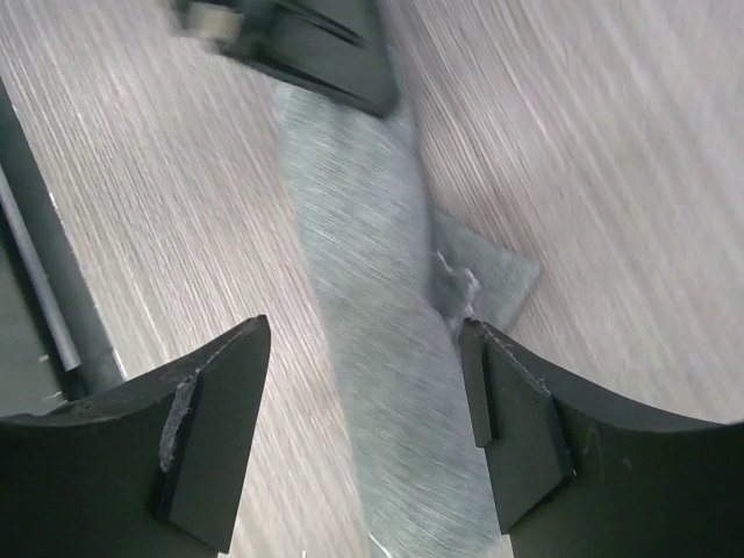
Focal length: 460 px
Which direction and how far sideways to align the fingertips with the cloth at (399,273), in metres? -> 0.015 metres right, roughly.
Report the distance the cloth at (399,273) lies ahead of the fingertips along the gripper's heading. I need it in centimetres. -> 6.2 centimetres more.
